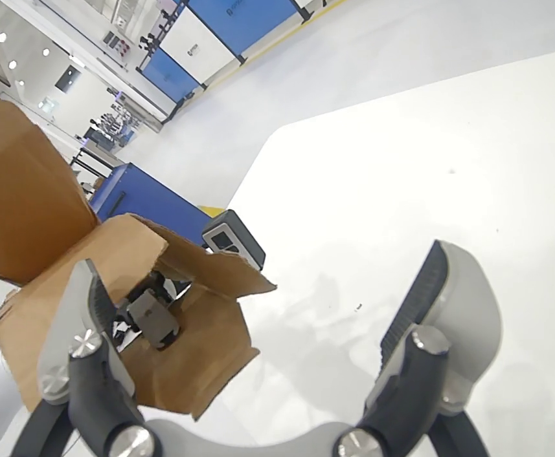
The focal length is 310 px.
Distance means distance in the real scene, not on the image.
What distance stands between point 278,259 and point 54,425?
0.487 meters

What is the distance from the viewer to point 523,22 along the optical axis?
151.7 centimetres

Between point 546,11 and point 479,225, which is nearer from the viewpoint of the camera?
point 479,225

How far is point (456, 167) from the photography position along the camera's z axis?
424 mm

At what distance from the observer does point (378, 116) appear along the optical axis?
59.5 cm

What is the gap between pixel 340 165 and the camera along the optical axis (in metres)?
0.586

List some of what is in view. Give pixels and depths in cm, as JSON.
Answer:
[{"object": "carton", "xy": [181, 362], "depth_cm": 17.7}]

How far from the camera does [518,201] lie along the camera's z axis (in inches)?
13.79

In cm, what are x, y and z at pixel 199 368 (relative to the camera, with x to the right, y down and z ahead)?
(-4.2, 8.1, 17.1)

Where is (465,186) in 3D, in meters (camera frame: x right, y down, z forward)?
(0.228, -0.050, 0.400)

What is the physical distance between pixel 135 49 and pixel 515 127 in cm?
656.9

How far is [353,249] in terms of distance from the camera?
0.458 metres

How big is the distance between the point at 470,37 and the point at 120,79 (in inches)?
201.16

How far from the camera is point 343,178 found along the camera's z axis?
22.06 inches

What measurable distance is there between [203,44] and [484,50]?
4321 millimetres

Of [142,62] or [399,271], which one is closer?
[399,271]

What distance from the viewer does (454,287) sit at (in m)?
0.085

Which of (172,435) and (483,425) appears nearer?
(172,435)
